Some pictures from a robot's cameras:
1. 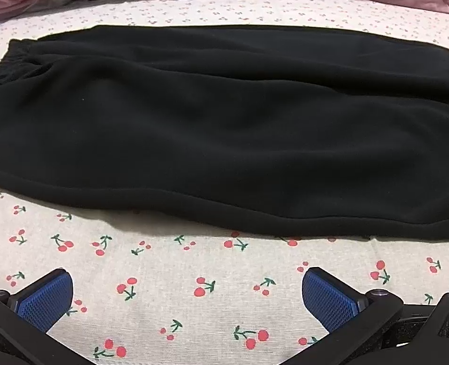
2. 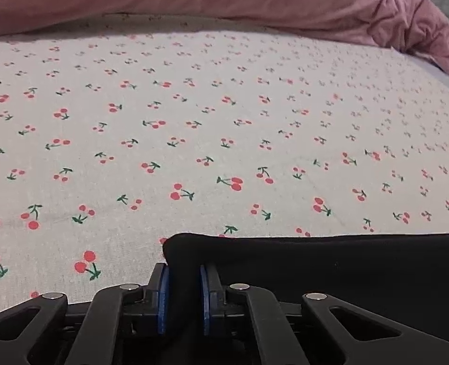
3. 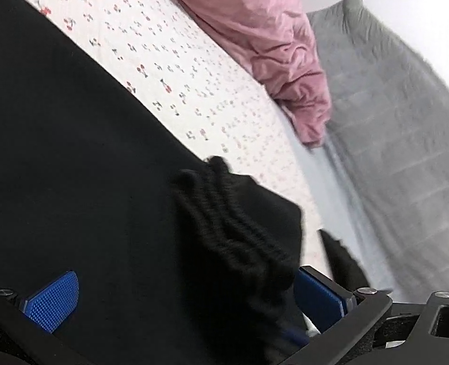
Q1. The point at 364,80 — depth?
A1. Maybe 1474 mm.

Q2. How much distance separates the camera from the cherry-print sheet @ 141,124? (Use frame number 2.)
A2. About 274 mm from the camera.

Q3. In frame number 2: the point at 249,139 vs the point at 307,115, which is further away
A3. It's the point at 307,115.

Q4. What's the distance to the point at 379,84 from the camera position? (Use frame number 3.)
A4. The camera is 1436 mm from the point at 379,84.

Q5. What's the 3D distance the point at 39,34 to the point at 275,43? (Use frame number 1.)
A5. Around 432 mm.

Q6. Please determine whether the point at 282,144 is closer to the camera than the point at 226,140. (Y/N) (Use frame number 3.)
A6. N

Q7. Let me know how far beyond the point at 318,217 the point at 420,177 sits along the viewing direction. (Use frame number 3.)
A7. 449 mm.

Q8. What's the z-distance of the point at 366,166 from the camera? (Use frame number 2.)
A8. 300 mm from the camera.

